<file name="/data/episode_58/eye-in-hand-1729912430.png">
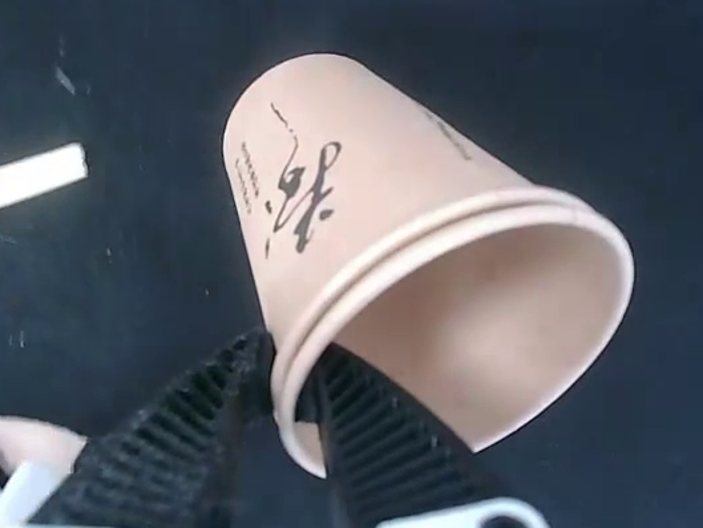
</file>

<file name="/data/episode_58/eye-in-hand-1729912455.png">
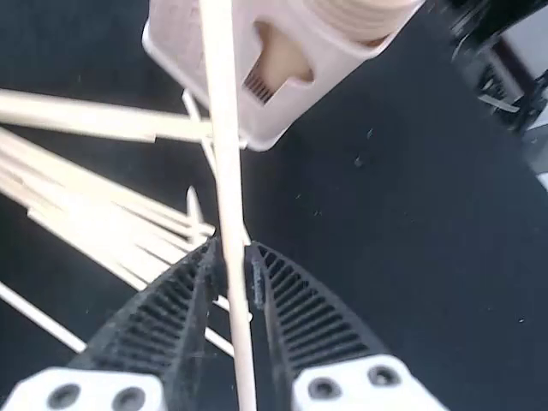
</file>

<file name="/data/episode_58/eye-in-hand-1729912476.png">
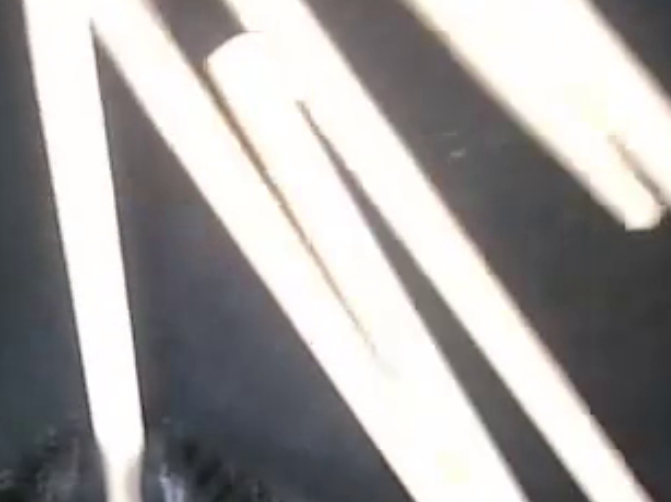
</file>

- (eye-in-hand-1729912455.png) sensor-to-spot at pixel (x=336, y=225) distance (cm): 35.6
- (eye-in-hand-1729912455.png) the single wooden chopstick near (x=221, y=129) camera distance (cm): 11.6
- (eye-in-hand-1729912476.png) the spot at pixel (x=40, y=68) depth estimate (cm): 10.5
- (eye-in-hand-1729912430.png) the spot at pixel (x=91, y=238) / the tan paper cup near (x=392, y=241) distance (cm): 14.6
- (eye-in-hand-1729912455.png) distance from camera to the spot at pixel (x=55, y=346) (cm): 26.4
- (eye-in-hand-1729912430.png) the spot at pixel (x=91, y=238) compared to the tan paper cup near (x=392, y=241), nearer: tan paper cup near (x=392, y=241)
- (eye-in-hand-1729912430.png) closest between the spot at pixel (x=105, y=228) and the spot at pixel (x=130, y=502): spot at pixel (x=130, y=502)
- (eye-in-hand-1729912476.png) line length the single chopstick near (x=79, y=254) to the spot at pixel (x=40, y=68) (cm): 2.3
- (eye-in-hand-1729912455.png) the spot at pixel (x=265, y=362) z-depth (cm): 30.9
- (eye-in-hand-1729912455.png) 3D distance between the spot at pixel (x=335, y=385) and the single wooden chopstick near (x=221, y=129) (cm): 7.5
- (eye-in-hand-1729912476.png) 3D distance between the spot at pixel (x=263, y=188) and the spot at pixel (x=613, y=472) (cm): 6.3
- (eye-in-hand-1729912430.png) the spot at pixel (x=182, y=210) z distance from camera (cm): 21.2
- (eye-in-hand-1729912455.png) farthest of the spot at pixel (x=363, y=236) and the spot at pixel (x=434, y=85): spot at pixel (x=434, y=85)
